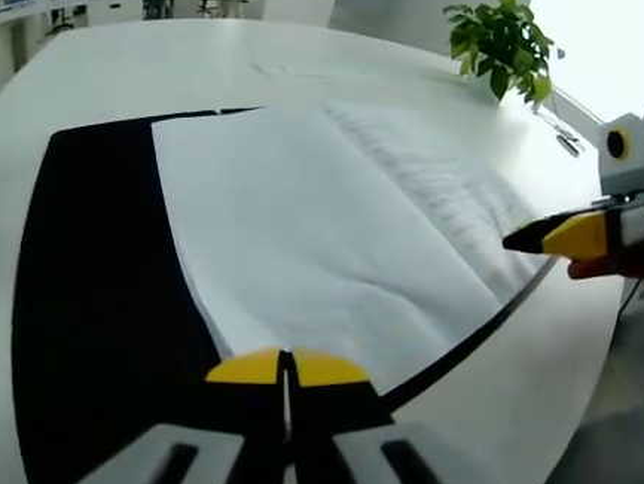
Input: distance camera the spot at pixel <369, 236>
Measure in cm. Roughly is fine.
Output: It's roughly 22cm from the lens.
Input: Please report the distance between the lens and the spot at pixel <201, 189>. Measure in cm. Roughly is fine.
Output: The depth is 21cm.
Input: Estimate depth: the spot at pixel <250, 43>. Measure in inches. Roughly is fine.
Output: The depth is 22in.
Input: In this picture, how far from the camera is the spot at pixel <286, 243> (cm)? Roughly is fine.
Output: Depth: 20cm.
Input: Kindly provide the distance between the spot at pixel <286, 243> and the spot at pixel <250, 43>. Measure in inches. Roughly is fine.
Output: About 23in.
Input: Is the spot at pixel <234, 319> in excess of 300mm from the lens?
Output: no
